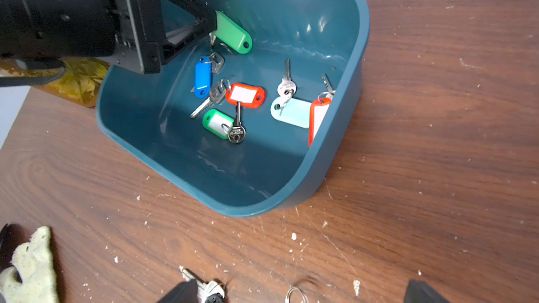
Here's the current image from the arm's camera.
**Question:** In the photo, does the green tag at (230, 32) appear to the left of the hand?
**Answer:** yes

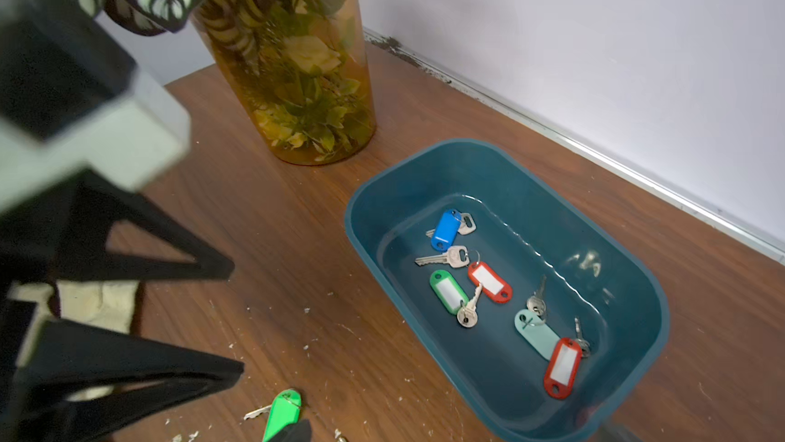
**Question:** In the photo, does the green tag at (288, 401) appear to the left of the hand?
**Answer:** yes

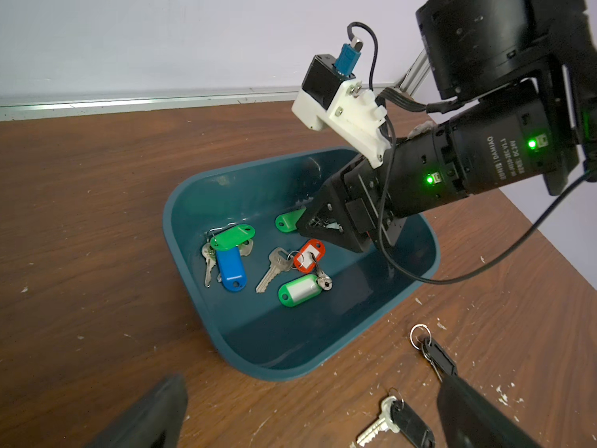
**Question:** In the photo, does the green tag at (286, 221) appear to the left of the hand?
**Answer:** yes

